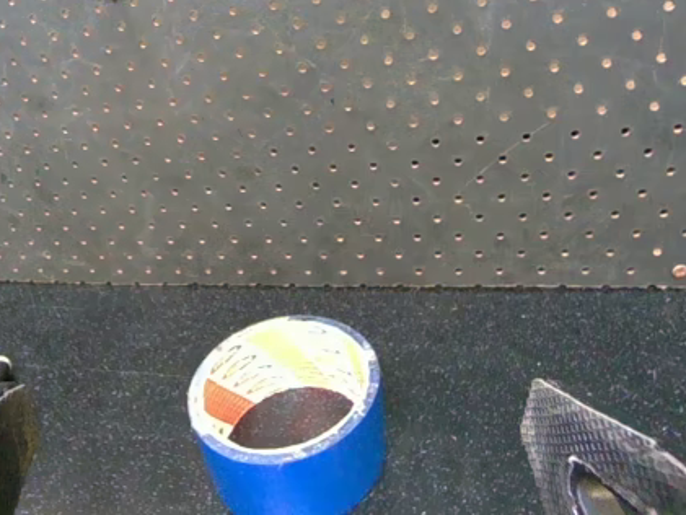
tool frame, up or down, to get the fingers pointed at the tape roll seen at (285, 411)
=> Down
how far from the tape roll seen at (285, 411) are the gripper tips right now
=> Approx. 21.0 cm
